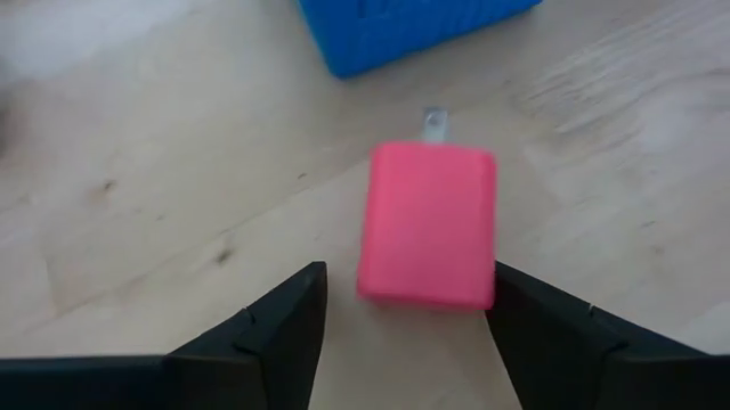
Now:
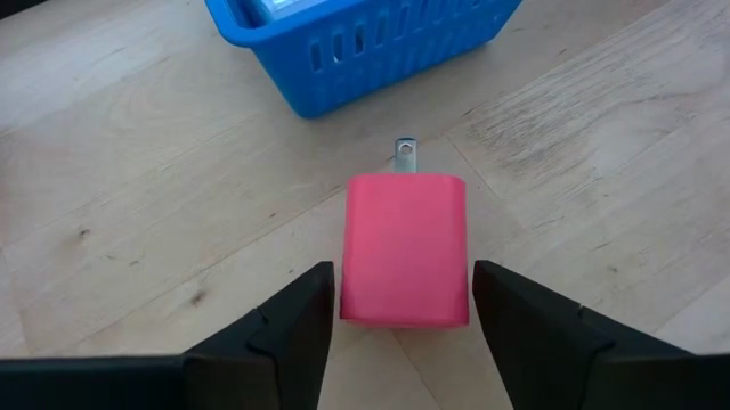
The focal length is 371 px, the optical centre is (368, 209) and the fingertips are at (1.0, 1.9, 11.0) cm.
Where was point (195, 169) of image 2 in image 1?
[224, 125]
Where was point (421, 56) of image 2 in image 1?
[463, 17]
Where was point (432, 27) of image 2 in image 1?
out of view
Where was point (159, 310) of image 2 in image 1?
[184, 266]
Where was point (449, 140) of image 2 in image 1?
[489, 108]
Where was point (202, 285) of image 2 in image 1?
[228, 244]
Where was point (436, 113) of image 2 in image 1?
[476, 79]
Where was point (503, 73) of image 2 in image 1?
[548, 40]
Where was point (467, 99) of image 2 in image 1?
[509, 66]
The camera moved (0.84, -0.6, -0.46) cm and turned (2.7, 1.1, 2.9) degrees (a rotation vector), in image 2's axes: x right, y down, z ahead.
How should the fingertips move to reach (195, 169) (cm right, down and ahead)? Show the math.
Same point in image 1: (224, 125)
Lens distortion: small
With the camera's turn undone = (224, 125) rotated by (-2.7, -1.1, -2.9) degrees = (213, 150)
Disparity in y = 150 - 169 = -19 px
Pixels from centre = 150 - 209 = -59 px
Depth = (focal length * move down - pixels from centre * move ahead) / disparity = (371 * (-0.6) - (-59) * (-0.46)) / (-19) = (-222.6 - 27.14) / (-19) = -249.74 / (-19) = 13.1 cm
Right of the camera = (x - centre x) * depth / focal length = (195 - 368) * 13.1 / 371 = -6.1 cm
Down from the camera = (y - centre y) * depth / focal length = (169 - 209) * 13.1 / 371 = -1.4 cm
From the fingertips = (right, down, depth) - fingertips = (-6.1, -1.4, 13.1) - (1.0, 1.9, 11.0) = (-7.1, -3.3, 2.1) cm
Is that point where the fingertips would close? no
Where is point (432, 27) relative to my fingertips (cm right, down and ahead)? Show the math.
Same point in image 1: out of view, so can't triangulate
Depth by eye ~ 12.4 cm
Right of the camera = (x - centre x) * depth / focal length = (432 - 368) * 12.4 / 371 = 2.1 cm
Down from the camera = (y - centre y) * depth / focal length = (27 - 209) * 12.4 / 371 = -6.1 cm
From the fingertips = (right, down, depth) - fingertips = (2.1, -6.1, 12.4) - (1.0, 1.9, 11.0) = (1.1, -8.0, 1.4) cm
Is that point where the fingertips would close? no
